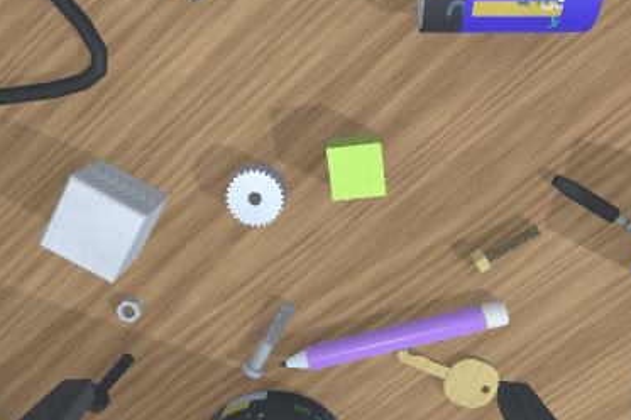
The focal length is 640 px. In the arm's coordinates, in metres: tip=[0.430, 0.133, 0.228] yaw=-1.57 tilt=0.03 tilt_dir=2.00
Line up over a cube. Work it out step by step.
Cube: at (356, 166)
Going straight down, the gripper lands at: (330, 198)
Error right in the image: about 0.011 m
Error up in the image: about 0.019 m
Image right, in the arm's axes = (cos(yaw), sin(yaw)) = (cos(-1.57), sin(-1.57)) = (0.001, -1.000)
Image up, in the arm's axes = (-sin(yaw), cos(yaw)) = (1.000, 0.001)
Move = error right * image right + error up * image up = 0.011 * (0.001, -1.000) + 0.019 * (1.000, 0.001) = (0.019, -0.011) m
New position = tip + move = (0.430, 0.133) + (0.019, -0.011) = (0.449, 0.122) m
Distance to move = sqrt(0.019^2 + (-0.011)^2) = 0.022 m
Lined up before the move (within 0.02 m)? 0.022 >= 0.02, so no
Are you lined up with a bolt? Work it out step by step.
Bolt: at (268, 342)
Going straight down, the gripper lands at: (330, 198)
Error right in the image: about -0.028 m
Error up in the image: about -0.066 m
Image right, in the arm's axes = (cos(yaw), sin(yaw)) = (cos(-1.57), sin(-1.57)) = (0.001, -1.000)
Image up, in the arm's axes = (-sin(yaw), cos(yaw)) = (1.000, 0.001)
Move = error right * image right + error up * image up = -0.028 * (0.001, -1.000) + (-0.066) * (1.000, 0.001) = (-0.066, 0.028) m
New position = tip + move = (0.430, 0.133) + (-0.066, 0.028) = (0.364, 0.161) m
Distance to move = sqrt((-0.066)^2 + 0.028^2) = 0.072 m
Lined up (within 0.02 m)? 0.072 >= 0.02, so no
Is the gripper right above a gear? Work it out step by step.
Gear: at (251, 202)
Going straight down, the gripper lands at: (330, 198)
Error right in the image: about -0.032 m
Error up in the image: about 0.001 m
Image right, in the arm's axes = (cos(yaw), sin(yaw)) = (cos(-1.57), sin(-1.57)) = (0.001, -1.000)
Image up, in the arm's axes = (-sin(yaw), cos(yaw)) = (1.000, 0.001)
Move = error right * image right + error up * image up = -0.032 * (0.001, -1.000) + 0.001 * (1.000, 0.001) = (0.001, 0.032) m
New position = tip + move = (0.430, 0.133) + (0.001, 0.032) = (0.431, 0.165) m
Distance to move = sqrt(0.001^2 + 0.032^2) = 0.032 m
Lined up (within 0.02 m)? 0.032 >= 0.02, so no
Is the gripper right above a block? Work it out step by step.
Block: at (102, 219)
Going straight down, the gripper lands at: (330, 198)
Error right in the image: about -0.087 m
Error up in the image: about -0.001 m
Image right, in the arm's axes = (cos(yaw), sin(yaw)) = (cos(-1.57), sin(-1.57)) = (0.001, -1.000)
Image up, in the arm's axes = (-sin(yaw), cos(yaw)) = (1.000, 0.001)
Move = error right * image right + error up * image up = -0.087 * (0.001, -1.000) + (-0.001) * (1.000, 0.001) = (-0.001, 0.087) m
New position = tip + move = (0.430, 0.133) + (-0.001, 0.087) = (0.429, 0.220) m
Distance to move = sqrt((-0.001)^2 + 0.087^2) = 0.087 m
Lined up (within 0.02 m)? 0.087 >= 0.02, so no
